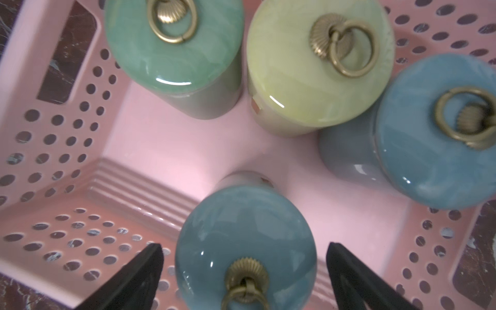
**Question:** What 3D move, in the hand's own frame, puts the fingertips on the blue tea canister seen at 417,146?
**Answer:** 8.8 cm to the right, then 5.1 cm up, then 1.8 cm forward

**Question:** What forward advance puts the fingertips level with the pink basket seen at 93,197?
**Answer:** 8.0 cm

**Question:** Which side would I find the pink basket on relative to my fingers, left or right?
**Answer:** left

